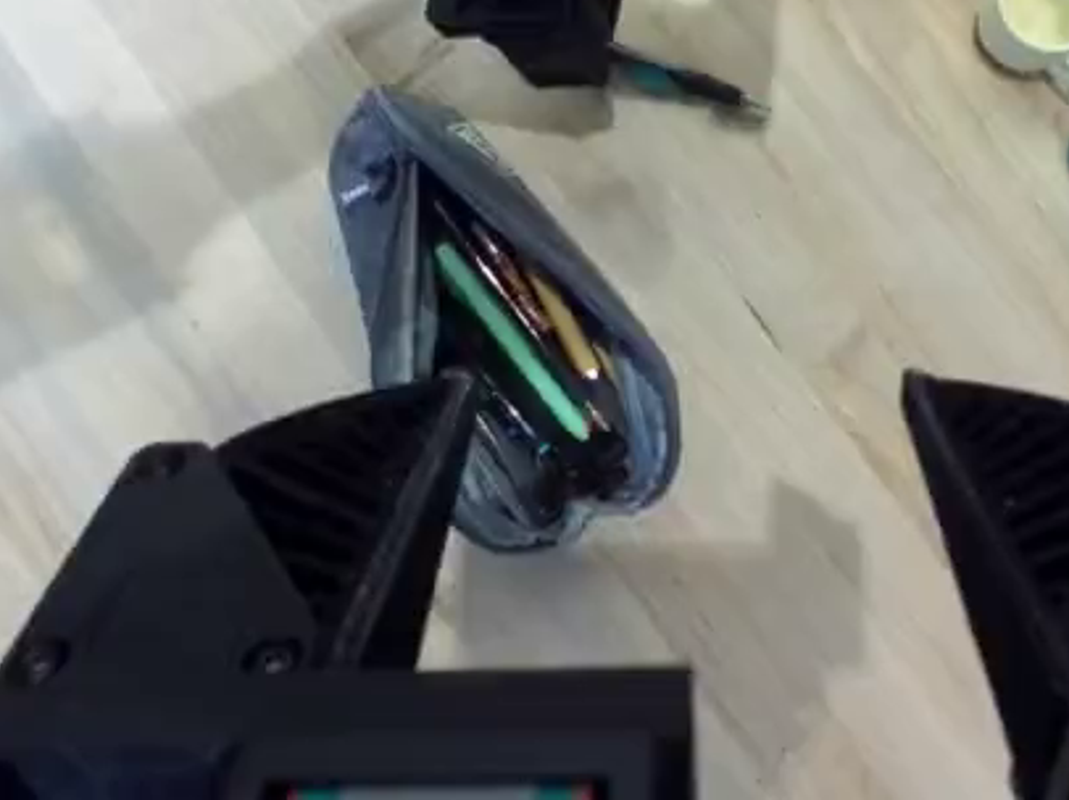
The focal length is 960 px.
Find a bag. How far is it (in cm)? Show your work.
Position in the image: (430, 193)
Endpoints: (360, 103), (602, 511)
Size in pixels = sqrt((602 - 360)^2 + (511 - 103)^2) = 474 px
Actual size: about 21.7 cm
Distance = focal length * actual size / size in pixels = 960 * 21.7 / 474 = 43.9 cm
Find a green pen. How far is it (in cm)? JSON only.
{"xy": [459, 275], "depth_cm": 44.6}
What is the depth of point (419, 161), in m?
0.409
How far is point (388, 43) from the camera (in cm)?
50.5
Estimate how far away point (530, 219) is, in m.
0.419
